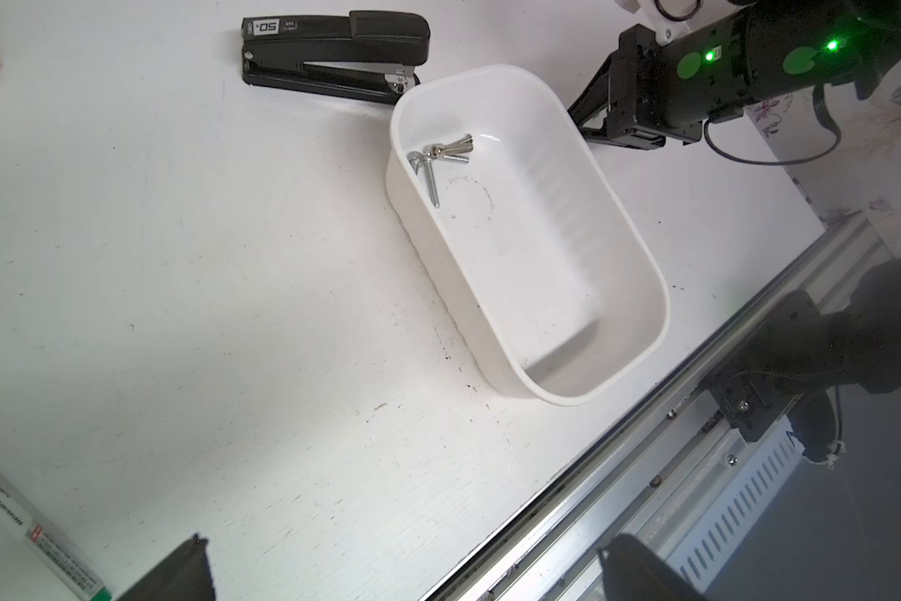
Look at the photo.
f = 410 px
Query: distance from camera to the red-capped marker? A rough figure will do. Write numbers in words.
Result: Twenty-two centimetres
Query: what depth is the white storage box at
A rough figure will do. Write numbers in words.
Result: Thirty-three centimetres
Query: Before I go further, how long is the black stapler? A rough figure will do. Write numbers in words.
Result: Fifteen centimetres
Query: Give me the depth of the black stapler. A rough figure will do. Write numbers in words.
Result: Thirty-two centimetres
